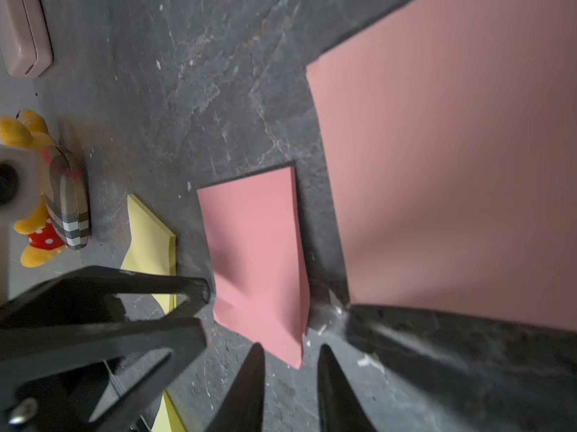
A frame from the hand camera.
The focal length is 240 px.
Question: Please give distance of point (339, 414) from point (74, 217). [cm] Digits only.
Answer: 42

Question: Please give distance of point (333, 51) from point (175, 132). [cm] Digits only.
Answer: 12

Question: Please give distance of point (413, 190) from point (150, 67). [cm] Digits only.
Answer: 17

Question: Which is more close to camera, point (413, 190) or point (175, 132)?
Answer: point (413, 190)

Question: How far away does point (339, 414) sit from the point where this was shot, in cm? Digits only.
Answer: 6

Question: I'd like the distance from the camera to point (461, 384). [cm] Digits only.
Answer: 8

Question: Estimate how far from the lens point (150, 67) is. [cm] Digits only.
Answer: 16

